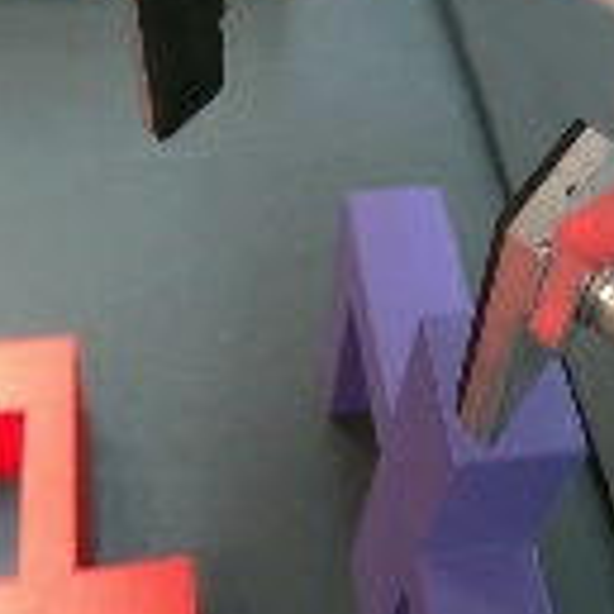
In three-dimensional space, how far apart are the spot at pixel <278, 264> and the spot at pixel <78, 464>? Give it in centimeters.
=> 11.0
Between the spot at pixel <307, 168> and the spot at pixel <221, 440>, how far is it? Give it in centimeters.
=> 11.2
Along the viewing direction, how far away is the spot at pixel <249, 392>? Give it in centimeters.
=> 27.6
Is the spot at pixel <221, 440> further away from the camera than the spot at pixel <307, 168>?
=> No
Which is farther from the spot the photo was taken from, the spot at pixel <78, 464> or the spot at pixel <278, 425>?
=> spot at pixel <278, 425>
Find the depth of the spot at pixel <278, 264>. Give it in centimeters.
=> 30.7
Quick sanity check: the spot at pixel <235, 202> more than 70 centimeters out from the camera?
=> No
